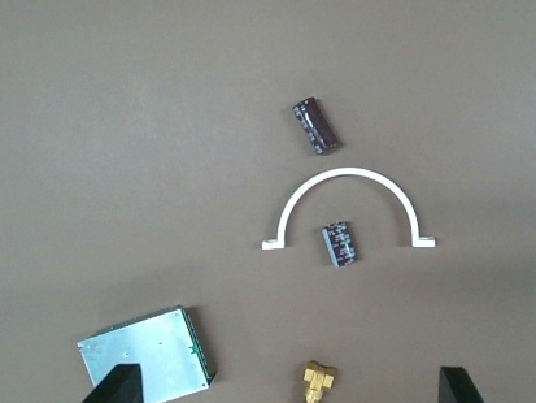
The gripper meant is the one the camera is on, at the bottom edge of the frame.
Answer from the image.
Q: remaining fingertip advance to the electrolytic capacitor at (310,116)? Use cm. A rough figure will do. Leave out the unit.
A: 41
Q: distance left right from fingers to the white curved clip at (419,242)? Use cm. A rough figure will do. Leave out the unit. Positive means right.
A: +12
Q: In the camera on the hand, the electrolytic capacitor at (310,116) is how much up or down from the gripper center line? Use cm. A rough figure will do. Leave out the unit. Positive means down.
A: -12
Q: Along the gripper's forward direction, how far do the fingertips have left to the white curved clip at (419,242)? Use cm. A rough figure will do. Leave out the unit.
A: 41
